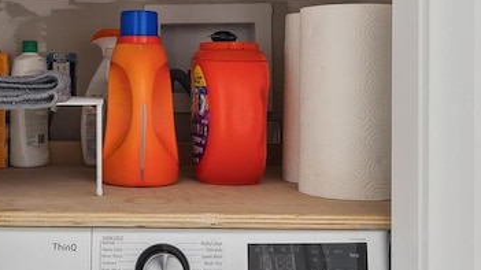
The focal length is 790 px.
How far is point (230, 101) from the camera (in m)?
1.395
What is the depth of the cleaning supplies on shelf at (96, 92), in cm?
163.5
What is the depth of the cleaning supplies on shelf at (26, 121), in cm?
163.2
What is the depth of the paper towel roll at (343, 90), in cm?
124.8
